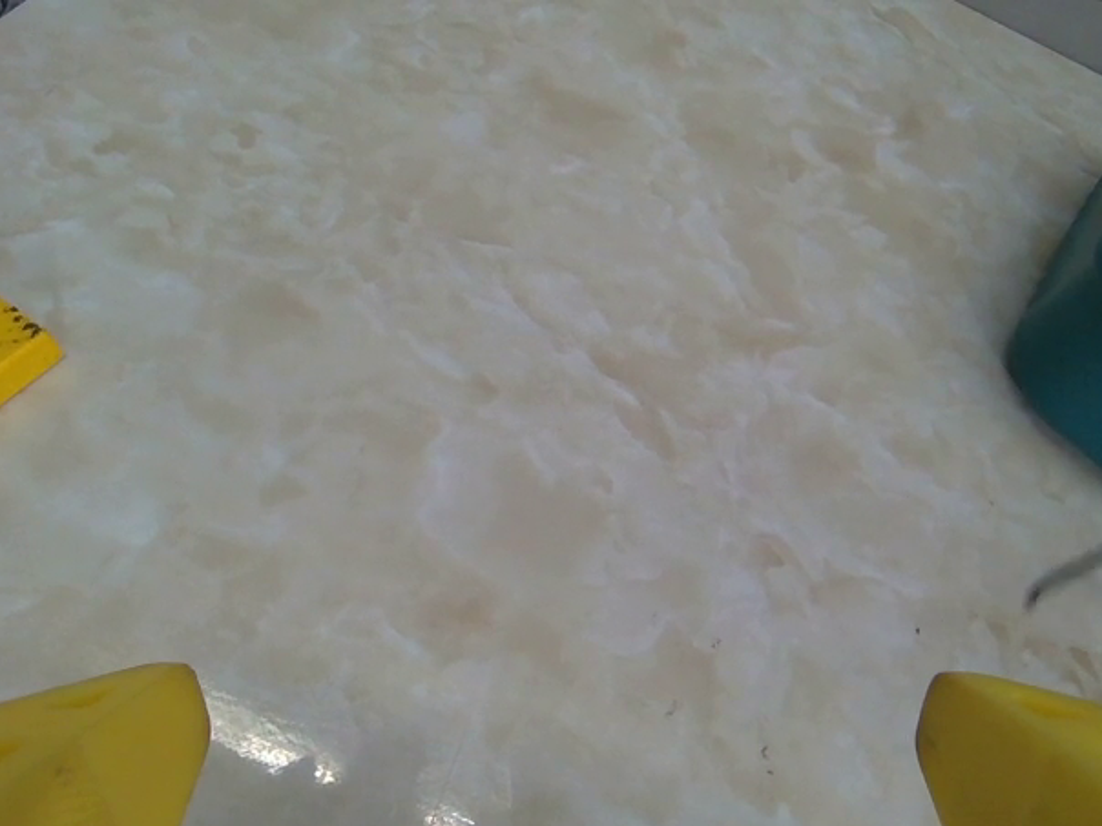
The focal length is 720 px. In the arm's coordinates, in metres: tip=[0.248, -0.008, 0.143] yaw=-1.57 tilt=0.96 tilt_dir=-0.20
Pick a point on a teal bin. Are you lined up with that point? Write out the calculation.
Teal bin: pixel (1082, 341)
Where the gripper would land if it went straight down: (438, 764)
Gap right in the picture ≈ 0.239 m
Gap up in the picture ≈ 0.158 m
Picture right, in the arm's axes = (cos(yaw), sin(yaw)) = (cos(-1.57), sin(-1.57)) = (0.001, -1.000)
Picture up, in the arm's axes = (-sin(yaw), cos(yaw)) = (1.000, 0.001)
Move = gap right × picture right + gap up × picture up = 0.239 × (0.001, -1.000) + 0.158 × (1.000, 0.001) = (0.158, -0.239) m
Goal = tip + move = (0.248, -0.008) + (0.158, -0.239) = (0.406, -0.247) m
Length of the move = √(0.158² + (-0.239)²) = 0.287 m
Lined up (within 0.02 m)? 0.287 ≥ 0.02, so no
